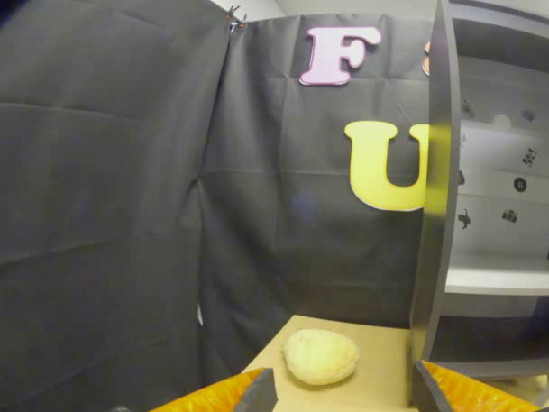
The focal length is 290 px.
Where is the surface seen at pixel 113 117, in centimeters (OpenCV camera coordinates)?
(-48.3, -29.0, 70.6)

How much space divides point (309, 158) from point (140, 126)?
22.09 inches

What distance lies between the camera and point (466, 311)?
569 millimetres

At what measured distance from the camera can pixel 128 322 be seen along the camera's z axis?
71.2cm

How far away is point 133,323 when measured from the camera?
0.726 m

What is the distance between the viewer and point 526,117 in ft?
1.710

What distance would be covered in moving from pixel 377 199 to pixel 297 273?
0.375m

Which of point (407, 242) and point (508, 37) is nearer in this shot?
point (508, 37)

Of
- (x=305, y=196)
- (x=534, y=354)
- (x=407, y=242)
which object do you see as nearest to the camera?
(x=534, y=354)

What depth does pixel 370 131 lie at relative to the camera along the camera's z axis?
2.795ft

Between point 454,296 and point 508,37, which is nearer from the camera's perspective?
point 508,37

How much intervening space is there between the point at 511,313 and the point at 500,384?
229 mm

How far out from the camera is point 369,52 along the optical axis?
37.53 inches

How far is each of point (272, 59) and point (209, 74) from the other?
260 mm

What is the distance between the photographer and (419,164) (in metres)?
0.784

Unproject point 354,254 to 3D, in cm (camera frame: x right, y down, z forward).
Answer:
(24.2, 16.9, 84.1)

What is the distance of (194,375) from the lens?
0.864m

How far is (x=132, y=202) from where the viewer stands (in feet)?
2.569

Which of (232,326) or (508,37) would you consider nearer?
(508,37)

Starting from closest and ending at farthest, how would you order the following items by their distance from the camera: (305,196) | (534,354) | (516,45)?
1. (534,354)
2. (516,45)
3. (305,196)

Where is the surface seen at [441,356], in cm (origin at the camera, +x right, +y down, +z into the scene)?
(31.1, 33.8, 42.1)

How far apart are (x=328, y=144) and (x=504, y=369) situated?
0.859 meters

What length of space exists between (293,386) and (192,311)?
1.672ft
